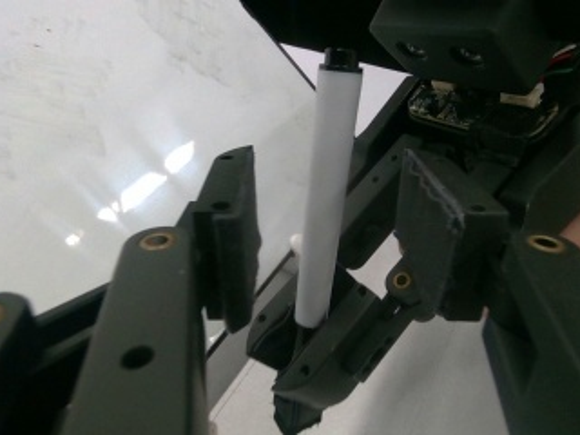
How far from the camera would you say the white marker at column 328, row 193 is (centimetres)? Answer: About 10.3 centimetres from the camera.
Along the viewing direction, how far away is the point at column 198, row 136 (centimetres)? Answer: About 24.0 centimetres from the camera.
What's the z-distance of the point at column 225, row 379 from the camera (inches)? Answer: It's roughly 9.0 inches from the lens.
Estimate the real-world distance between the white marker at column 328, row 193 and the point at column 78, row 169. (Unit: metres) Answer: Approximately 0.153 metres.
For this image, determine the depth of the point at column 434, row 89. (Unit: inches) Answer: Looks like 5.5 inches.
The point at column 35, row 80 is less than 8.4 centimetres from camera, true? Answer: no
